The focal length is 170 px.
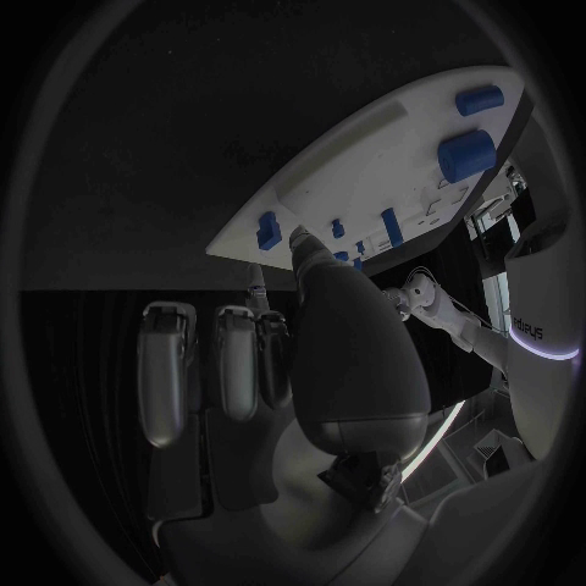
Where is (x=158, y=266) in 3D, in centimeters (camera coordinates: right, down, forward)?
(-18.1, -2.8, 18.1)

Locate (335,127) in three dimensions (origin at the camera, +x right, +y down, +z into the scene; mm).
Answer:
(32, -93, 91)

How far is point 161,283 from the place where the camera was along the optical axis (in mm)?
223

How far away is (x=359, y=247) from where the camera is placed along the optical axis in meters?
0.29

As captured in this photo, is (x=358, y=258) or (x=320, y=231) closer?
(x=320, y=231)

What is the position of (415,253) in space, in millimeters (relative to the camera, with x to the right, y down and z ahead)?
(542, -132, 574)

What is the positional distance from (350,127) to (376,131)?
0.058 feet

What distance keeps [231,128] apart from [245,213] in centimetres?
6.9

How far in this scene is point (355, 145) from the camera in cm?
8.7

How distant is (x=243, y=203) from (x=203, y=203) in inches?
1.47

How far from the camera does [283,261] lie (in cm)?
28.5

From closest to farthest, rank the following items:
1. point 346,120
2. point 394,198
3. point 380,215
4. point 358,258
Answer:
point 346,120 → point 394,198 → point 380,215 → point 358,258

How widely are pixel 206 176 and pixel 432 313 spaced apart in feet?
2.01

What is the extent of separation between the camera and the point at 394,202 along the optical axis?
0.16 metres

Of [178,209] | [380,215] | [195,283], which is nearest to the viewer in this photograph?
[178,209]

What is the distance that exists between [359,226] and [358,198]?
0.06 metres

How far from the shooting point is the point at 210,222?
14.9 cm

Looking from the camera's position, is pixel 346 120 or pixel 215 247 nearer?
pixel 346 120

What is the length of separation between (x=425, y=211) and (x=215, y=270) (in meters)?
0.33

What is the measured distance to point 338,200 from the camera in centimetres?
13.8

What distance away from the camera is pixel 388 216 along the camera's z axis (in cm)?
16.9

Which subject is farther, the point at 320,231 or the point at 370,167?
the point at 320,231

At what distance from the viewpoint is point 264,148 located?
99 millimetres
